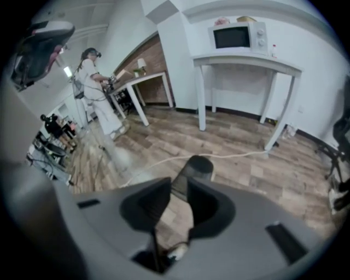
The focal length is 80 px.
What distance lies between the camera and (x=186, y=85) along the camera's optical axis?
3.561ft

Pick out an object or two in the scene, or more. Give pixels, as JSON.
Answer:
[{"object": "microwave", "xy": [239, 35]}]

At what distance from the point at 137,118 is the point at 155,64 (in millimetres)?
1208

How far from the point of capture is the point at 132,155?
0.912m

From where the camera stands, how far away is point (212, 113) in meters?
1.243

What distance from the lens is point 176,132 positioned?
3.466 ft

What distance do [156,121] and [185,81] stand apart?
0.814 m

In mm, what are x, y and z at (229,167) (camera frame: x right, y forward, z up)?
(428, 582, -246)

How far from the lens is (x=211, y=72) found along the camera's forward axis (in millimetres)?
888

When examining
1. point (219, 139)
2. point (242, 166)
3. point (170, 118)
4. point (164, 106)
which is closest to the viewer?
point (242, 166)

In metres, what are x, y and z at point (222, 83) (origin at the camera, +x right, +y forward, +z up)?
(0.620, 0.918, 0.741)

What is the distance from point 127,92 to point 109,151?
195.1 cm

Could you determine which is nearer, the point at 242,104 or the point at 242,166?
the point at 242,166

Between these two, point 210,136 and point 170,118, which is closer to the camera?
point 210,136

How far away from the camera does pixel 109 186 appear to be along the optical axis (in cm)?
63.9

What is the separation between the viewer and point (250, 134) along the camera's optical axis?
765 millimetres

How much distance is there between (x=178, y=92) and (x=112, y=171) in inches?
57.13

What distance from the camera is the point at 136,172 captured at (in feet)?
2.394
